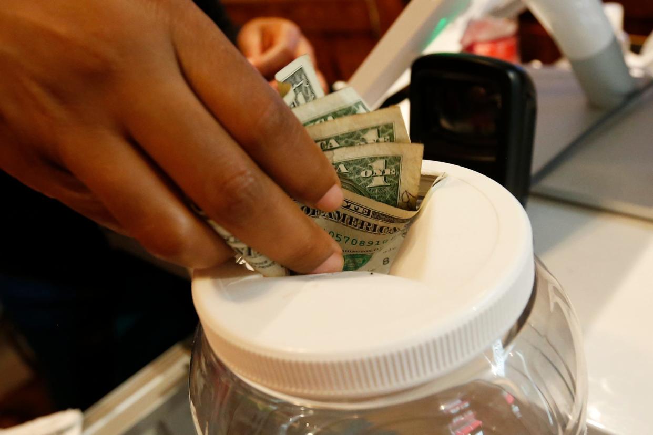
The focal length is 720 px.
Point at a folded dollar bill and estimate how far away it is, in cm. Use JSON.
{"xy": [361, 129], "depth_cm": 26.5}
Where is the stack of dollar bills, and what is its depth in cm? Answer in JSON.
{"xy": [358, 171], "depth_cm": 26.6}
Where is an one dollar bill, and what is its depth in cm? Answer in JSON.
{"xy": [349, 230], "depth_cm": 27.2}
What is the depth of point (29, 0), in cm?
23.1
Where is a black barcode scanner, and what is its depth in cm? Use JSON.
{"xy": [475, 116], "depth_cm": 41.8}
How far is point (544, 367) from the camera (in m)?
0.286
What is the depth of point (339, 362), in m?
0.219
